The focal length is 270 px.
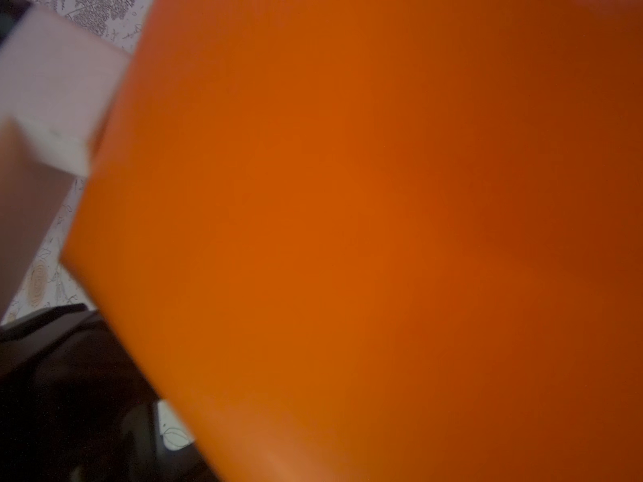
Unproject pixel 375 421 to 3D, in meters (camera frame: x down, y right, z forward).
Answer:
(0.024, 0.008, 0.038)

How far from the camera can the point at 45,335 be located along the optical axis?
0.075m

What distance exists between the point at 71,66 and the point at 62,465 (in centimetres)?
7.8

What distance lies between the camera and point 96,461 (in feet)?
0.216

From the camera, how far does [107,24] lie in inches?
10.26

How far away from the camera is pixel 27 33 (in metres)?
0.057

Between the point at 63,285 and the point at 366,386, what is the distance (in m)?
0.298

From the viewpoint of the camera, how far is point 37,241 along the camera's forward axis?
0.270 ft

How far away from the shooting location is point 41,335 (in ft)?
0.248

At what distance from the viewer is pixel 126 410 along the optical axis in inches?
2.64

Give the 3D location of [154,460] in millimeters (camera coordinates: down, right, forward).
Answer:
(64, -51, 89)

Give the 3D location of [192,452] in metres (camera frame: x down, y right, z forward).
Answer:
(0.069, -0.044, 0.099)

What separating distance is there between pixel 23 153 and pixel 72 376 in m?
0.045

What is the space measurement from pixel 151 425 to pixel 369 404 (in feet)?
0.279

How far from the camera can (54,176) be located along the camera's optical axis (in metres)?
0.072

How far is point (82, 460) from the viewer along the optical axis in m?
0.062
